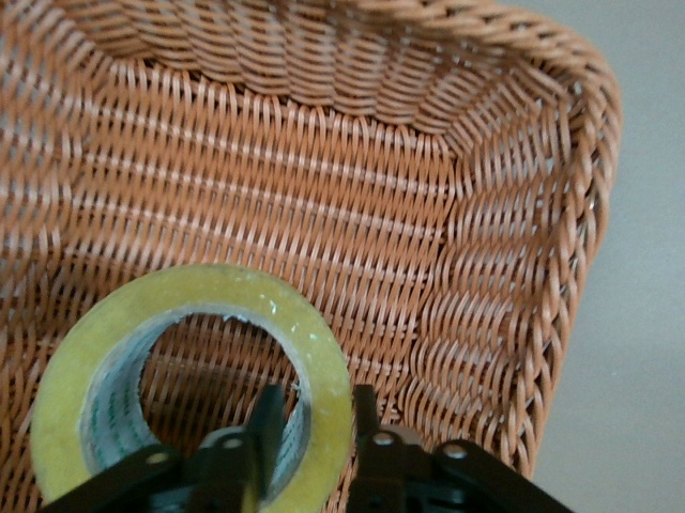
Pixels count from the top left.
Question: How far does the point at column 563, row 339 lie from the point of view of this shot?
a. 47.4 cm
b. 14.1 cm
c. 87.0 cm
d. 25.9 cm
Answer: b.

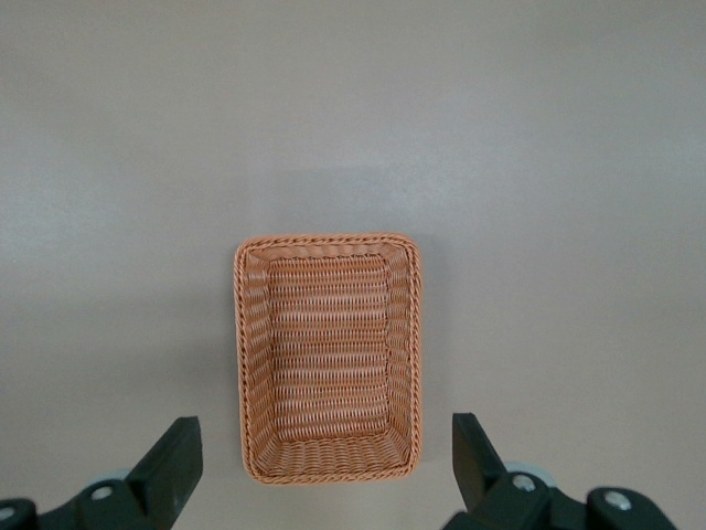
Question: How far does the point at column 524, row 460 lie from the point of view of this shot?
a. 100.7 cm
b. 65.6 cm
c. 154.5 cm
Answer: b.

